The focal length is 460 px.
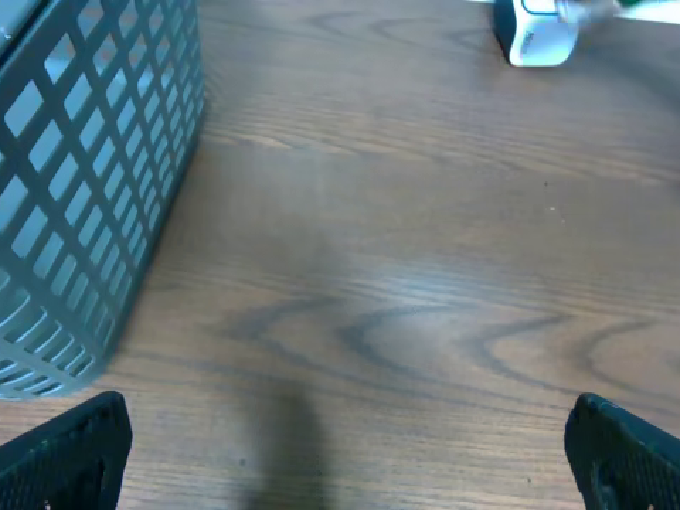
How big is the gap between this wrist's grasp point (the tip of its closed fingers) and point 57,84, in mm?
211

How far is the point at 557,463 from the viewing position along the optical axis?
366 mm

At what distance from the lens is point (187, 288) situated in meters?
0.42

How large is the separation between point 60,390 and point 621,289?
1.645ft

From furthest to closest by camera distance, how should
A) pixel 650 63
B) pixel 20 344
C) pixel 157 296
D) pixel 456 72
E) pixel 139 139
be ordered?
pixel 650 63 → pixel 456 72 → pixel 157 296 → pixel 139 139 → pixel 20 344

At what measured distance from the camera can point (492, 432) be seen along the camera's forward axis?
375 mm

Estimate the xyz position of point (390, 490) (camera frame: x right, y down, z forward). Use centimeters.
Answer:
(3.8, 17.9, 34.6)

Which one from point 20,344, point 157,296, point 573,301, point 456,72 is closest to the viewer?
point 20,344

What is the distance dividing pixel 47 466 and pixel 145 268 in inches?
13.69

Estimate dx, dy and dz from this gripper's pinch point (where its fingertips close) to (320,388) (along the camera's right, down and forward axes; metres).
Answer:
(-0.016, 0.077, 0.286)

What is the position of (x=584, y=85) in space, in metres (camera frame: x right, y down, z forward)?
(0.331, -0.229, 0.615)

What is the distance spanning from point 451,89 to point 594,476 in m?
0.57

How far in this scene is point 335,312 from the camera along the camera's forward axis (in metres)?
0.42

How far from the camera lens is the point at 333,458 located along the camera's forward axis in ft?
1.17

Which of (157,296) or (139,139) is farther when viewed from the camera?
(157,296)

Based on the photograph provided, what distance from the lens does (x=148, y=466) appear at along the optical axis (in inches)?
13.44

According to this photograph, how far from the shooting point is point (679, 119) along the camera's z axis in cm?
59.5

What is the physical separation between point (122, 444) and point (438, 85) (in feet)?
1.90

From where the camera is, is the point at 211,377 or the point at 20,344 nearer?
the point at 20,344

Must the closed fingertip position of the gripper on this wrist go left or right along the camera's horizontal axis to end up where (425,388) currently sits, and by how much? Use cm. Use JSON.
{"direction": "right", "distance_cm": 7.2}

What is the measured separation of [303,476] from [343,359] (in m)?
0.10

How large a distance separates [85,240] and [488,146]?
17.14 inches

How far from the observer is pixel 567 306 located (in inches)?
17.31

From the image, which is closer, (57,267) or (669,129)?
(57,267)

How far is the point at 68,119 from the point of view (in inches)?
9.10

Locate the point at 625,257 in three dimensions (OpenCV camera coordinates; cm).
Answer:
(29.9, 0.2, 47.4)

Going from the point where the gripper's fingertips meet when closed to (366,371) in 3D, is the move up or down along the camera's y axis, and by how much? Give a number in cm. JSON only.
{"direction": "down", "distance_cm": 6.6}
